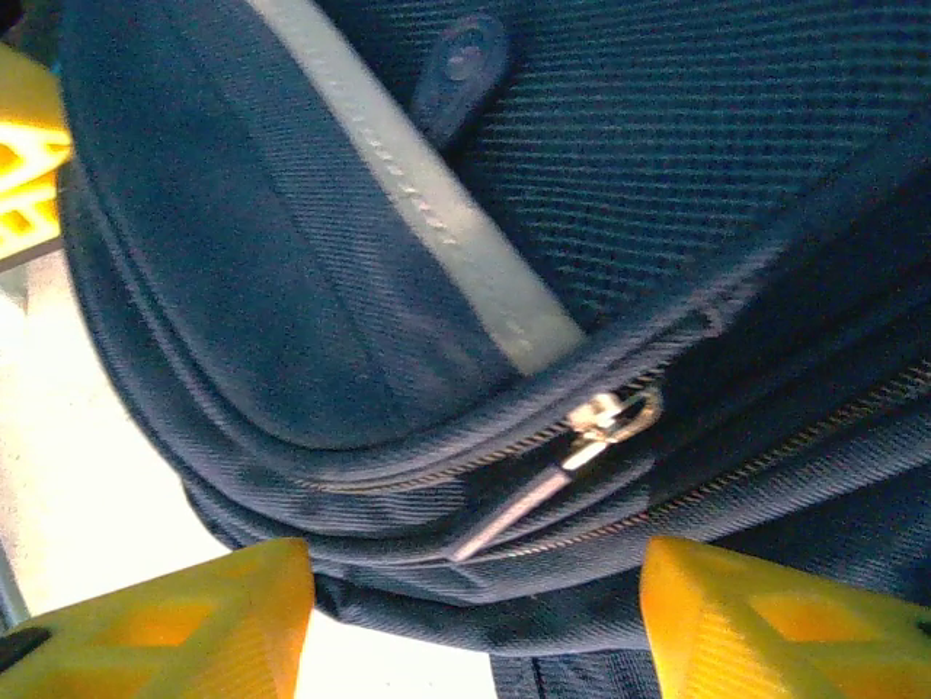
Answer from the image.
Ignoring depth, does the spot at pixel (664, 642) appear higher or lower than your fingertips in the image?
Lower
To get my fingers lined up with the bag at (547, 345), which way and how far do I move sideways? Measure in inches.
Right: 0.4 inches
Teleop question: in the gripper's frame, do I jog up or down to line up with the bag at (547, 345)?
Up
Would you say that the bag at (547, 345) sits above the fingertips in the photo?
Yes
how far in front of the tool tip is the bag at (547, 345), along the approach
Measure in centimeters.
0.7 centimeters
